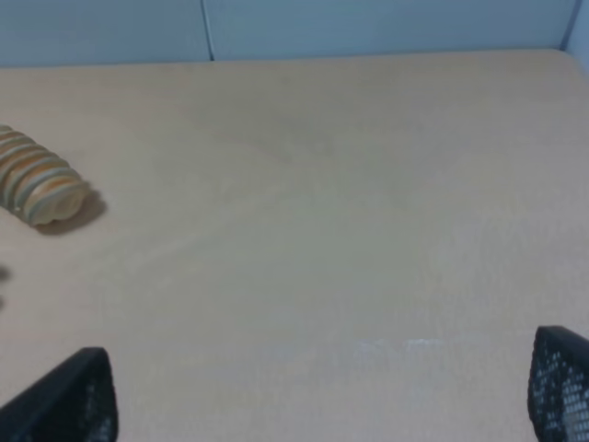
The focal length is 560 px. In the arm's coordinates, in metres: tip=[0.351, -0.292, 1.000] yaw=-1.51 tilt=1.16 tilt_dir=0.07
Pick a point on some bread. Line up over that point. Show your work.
Bread: at (41, 189)
Going straight down, the gripper lands: below the picture
Error right in the picture ≈ -0.201 m
Error up in the picture ≈ 0.279 m
Picture right, in the arm's axes = (cos(yaw), sin(yaw)) = (cos(-1.51), sin(-1.51)) = (0.061, -0.998)
Picture up, in the arm's axes = (-sin(yaw), cos(yaw)) = (0.998, 0.061)
Move = error right × picture right + error up × picture up = -0.201 × (0.061, -0.998) + 0.279 × (0.998, 0.061) = (0.266, 0.218) m
Goal = tip + move = (0.351, -0.292) + (0.266, 0.218) = (0.617, -0.074) m
Distance to move = √(0.266² + 0.218²) = 0.344 m
Lined up already (within 0.02 m)? 0.344 ≥ 0.02, so no
